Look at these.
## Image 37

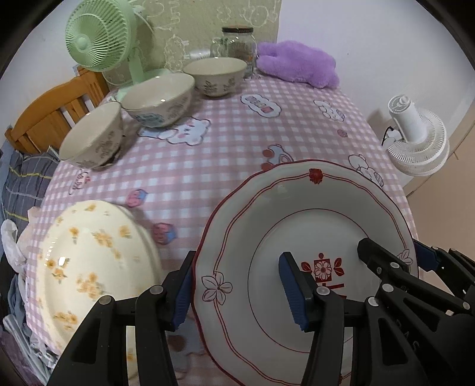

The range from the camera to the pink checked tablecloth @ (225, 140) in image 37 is 10.2 inches.
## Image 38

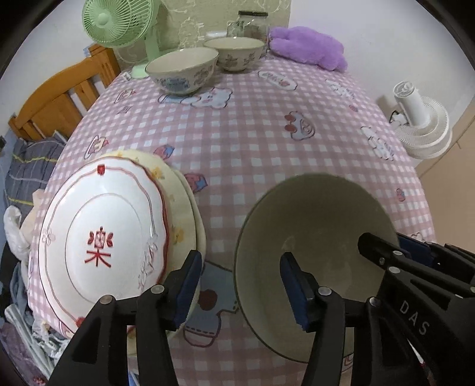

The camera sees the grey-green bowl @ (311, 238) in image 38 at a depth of 5.4 inches.
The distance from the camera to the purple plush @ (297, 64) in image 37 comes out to 12.8 inches.
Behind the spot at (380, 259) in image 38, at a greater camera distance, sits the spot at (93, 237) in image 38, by 1.8 inches.
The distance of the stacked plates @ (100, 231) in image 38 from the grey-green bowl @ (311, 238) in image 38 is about 7.7 inches.
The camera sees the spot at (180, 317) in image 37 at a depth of 2.7 inches.
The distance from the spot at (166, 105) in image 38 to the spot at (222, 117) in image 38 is 4.3 inches.
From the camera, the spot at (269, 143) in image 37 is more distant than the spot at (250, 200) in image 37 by 5.5 inches.
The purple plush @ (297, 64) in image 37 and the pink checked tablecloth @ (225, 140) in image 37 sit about 11.9 inches from each other.
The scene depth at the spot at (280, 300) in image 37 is 4.5 inches.
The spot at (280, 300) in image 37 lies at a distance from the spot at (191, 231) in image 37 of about 4.7 inches.
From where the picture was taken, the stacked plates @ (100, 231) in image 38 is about 5.6 inches away.
